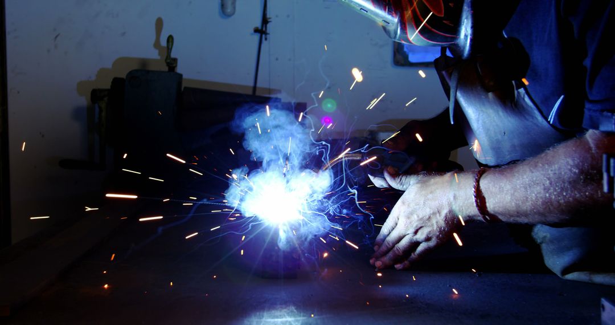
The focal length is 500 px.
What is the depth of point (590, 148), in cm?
58.4
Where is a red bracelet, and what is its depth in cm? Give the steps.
Position in the image: (482, 199)
Endpoints: (476, 171), (487, 222)
Apparent size = sqrt((487 - 476)^2 + (222 - 171)^2) = 52 px
Actual size ≈ 6.8 cm
Depth = focal length * actual size / apparent size = 500 * 6.8 / 52 = 65.4 cm
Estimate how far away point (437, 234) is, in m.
0.706
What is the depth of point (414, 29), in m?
0.724
